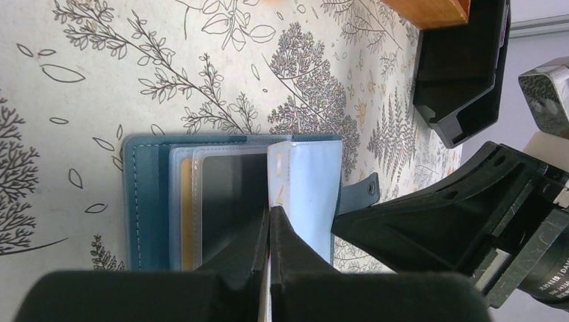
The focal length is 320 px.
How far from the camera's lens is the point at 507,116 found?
2.379 feet

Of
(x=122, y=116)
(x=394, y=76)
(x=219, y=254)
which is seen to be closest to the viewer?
(x=219, y=254)

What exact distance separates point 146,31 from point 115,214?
0.066 m

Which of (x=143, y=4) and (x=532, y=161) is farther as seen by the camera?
(x=532, y=161)

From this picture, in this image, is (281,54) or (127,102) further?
(281,54)

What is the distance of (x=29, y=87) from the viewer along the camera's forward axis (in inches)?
3.45

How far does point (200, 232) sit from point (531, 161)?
17.5 cm

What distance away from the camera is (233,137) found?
0.152 metres

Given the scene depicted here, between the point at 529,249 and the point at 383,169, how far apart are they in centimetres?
16.0

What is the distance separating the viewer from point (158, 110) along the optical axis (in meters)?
0.120

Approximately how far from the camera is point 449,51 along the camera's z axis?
367mm

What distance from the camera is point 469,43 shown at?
35.6 centimetres

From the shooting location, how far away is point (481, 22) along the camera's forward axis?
354 millimetres

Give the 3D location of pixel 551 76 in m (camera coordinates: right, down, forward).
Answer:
(0.143, -0.045, 0.176)

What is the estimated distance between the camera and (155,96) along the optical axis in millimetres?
119

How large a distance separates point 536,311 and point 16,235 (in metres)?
0.833

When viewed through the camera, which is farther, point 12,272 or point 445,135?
point 445,135

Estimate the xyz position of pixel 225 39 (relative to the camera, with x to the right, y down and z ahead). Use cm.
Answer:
(-2.6, -5.4, 14.4)

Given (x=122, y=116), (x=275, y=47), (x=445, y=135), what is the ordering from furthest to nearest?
(x=445, y=135) → (x=275, y=47) → (x=122, y=116)

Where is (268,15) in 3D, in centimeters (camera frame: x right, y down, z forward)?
(-0.9, -7.4, 16.6)

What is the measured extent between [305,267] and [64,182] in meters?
0.078

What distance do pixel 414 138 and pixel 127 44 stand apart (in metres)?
0.363

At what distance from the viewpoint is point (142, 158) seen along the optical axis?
114 mm
